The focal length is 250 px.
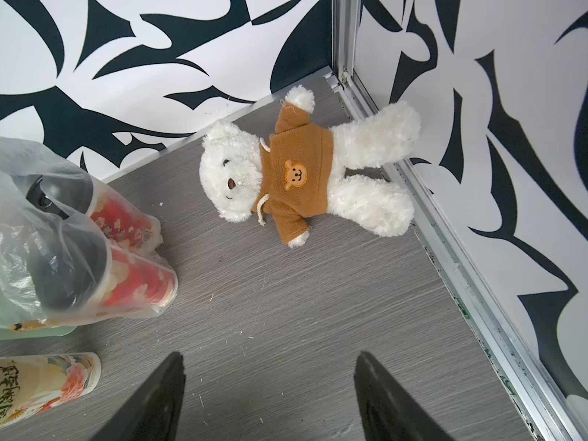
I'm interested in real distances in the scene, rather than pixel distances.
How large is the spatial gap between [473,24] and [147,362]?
22.98 inches

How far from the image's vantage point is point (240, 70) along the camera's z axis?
0.472 meters

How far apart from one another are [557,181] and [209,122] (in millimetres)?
546

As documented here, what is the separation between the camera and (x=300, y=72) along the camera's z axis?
53.0 cm

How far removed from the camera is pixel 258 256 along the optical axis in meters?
0.410

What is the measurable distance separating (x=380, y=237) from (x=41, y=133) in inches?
24.38

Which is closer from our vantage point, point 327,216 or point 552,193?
point 552,193

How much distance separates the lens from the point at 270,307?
1.252 ft

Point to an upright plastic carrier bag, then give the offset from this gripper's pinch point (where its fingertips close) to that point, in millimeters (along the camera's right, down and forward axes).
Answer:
(48, 236), offset (-216, -38, 112)

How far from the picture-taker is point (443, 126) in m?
0.354

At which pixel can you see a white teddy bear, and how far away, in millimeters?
(300, 172), 355 millimeters

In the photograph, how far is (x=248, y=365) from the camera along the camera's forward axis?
359 millimetres

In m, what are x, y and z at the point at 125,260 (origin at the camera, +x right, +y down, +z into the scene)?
(-0.212, 0.046, 0.294)

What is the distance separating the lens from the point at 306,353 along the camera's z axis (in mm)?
353

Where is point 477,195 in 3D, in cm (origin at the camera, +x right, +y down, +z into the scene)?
(23.7, -3.1, 34.4)

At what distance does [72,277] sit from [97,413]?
11.57 inches

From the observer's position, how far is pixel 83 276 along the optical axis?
23.4 centimetres

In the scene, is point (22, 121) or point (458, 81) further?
point (22, 121)

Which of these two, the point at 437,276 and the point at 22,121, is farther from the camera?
the point at 22,121
